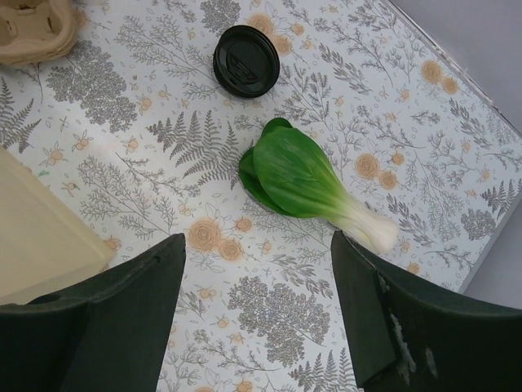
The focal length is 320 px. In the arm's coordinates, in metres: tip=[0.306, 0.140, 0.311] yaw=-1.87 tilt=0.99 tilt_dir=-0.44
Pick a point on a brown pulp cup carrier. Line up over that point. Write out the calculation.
Brown pulp cup carrier: at (38, 28)
Going straight down, the gripper lands at: (217, 236)
Offset right in the image ≈ -0.225 m
Offset up in the image ≈ 0.253 m
Image right, in the arm's axes = (cos(yaw), sin(yaw)) = (cos(-1.87), sin(-1.87)) = (-0.295, -0.956)
Image up, in the arm's axes = (-sin(yaw), cos(yaw)) = (0.956, -0.295)
Move = offset right × image right + offset up × image up = -0.225 × (-0.295, -0.956) + 0.253 × (0.956, -0.295) = (0.308, 0.140) m
Target = tip + move = (0.306, 0.140) + (0.308, 0.140) = (0.614, 0.280) m
Length of the move = √(0.308² + 0.140²) = 0.338 m
Lined up before moving (within 0.02 m)? 0.338 ≥ 0.02, so no
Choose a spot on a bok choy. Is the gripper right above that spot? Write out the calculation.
Bok choy: at (287, 171)
Going straight down, the gripper lands at: (217, 236)
Offset right in the image ≈ 0.080 m
Offset up in the image ≈ 0.078 m
Image right, in the arm's axes = (cos(yaw), sin(yaw)) = (cos(-1.87), sin(-1.87)) = (-0.295, -0.956)
Image up, in the arm's axes = (-sin(yaw), cos(yaw)) = (0.956, -0.295)
Move = offset right × image right + offset up × image up = 0.080 × (-0.295, -0.956) + 0.078 × (0.956, -0.295) = (0.051, -0.099) m
Target = tip + move = (0.306, 0.140) + (0.051, -0.099) = (0.357, 0.041) m
Length of the move = √(0.051² + (-0.099)²) = 0.111 m
Lined up (within 0.02 m)? 0.111 ≥ 0.02, so no
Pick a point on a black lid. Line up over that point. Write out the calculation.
Black lid: at (247, 65)
Going straight down, the gripper lands at: (217, 236)
Offset right in the image ≈ 0.036 m
Offset up in the image ≈ 0.231 m
Image right, in the arm's axes = (cos(yaw), sin(yaw)) = (cos(-1.87), sin(-1.87)) = (-0.295, -0.956)
Image up, in the arm's axes = (-sin(yaw), cos(yaw)) = (0.956, -0.295)
Move = offset right × image right + offset up × image up = 0.036 × (-0.295, -0.956) + 0.231 × (0.956, -0.295) = (0.210, -0.103) m
Target = tip + move = (0.306, 0.140) + (0.210, -0.103) = (0.516, 0.037) m
Length of the move = √(0.210² + (-0.103)²) = 0.234 m
Lined up before moving (within 0.02 m)? 0.234 ≥ 0.02, so no
